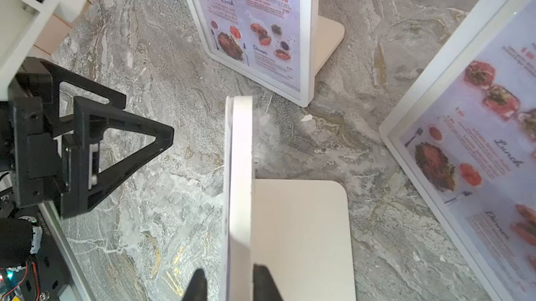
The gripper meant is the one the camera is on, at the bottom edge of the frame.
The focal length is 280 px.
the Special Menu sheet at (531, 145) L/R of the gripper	right
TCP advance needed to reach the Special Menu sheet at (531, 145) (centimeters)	7
